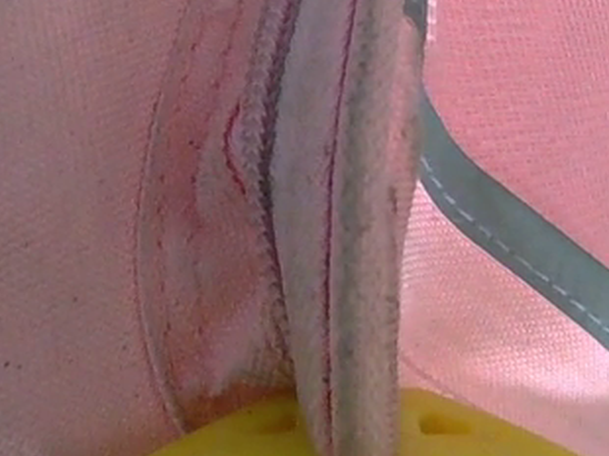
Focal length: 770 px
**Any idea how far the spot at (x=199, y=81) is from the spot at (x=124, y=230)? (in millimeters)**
Approx. 20 mm

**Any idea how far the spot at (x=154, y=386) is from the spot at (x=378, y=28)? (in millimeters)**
Approx. 50 mm

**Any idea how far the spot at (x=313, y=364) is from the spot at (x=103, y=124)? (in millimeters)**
Approx. 39 mm

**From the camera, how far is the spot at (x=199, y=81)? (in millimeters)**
Approx. 95 mm

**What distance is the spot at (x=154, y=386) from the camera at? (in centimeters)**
Approx. 9.5 cm

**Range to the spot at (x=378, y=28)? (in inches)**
Approx. 2.8 in

